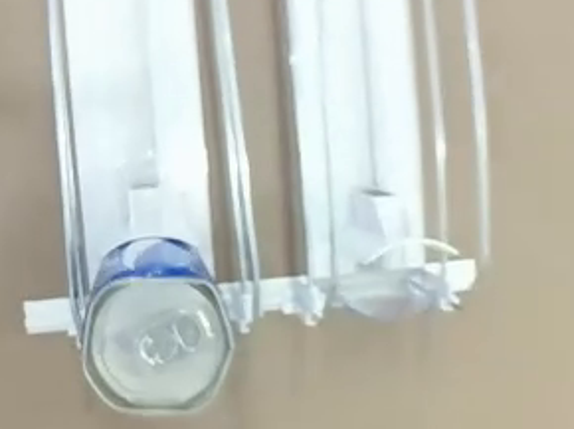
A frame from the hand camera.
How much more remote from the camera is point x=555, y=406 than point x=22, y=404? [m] 0.070
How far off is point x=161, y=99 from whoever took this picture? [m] 0.353
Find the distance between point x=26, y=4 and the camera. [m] 0.341
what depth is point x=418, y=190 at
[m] 0.385
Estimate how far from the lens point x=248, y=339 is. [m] 0.381
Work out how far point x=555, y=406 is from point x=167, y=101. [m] 0.303
